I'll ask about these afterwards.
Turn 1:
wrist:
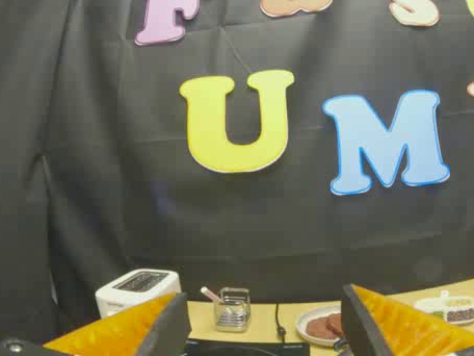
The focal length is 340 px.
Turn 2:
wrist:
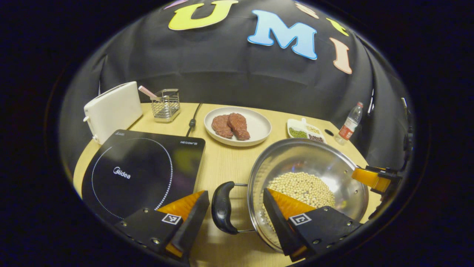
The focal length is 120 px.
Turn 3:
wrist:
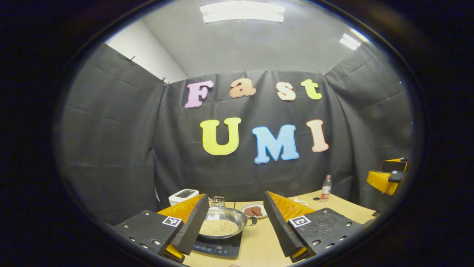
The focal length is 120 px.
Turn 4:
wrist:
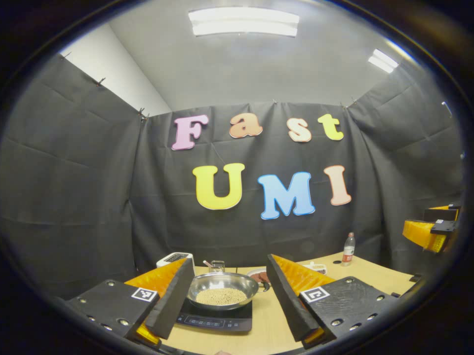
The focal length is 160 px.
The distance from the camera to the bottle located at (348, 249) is 25.1 inches.
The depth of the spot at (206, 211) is 39.5 inches.
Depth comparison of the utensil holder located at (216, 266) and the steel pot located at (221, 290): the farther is the utensil holder.
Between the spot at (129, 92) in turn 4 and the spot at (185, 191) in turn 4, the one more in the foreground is the spot at (185, 191) in turn 4.
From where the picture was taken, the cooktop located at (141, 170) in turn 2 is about 5.8 inches away.
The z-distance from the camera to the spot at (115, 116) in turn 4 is 36.8 inches.
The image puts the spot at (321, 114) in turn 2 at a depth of 23.4 inches.
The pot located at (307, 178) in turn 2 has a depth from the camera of 8.9 inches.
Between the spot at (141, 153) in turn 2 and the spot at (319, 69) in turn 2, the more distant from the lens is the spot at (319, 69) in turn 2.
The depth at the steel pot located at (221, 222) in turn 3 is 18.3 inches.
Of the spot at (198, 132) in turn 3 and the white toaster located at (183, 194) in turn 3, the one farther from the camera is the spot at (198, 132) in turn 3.
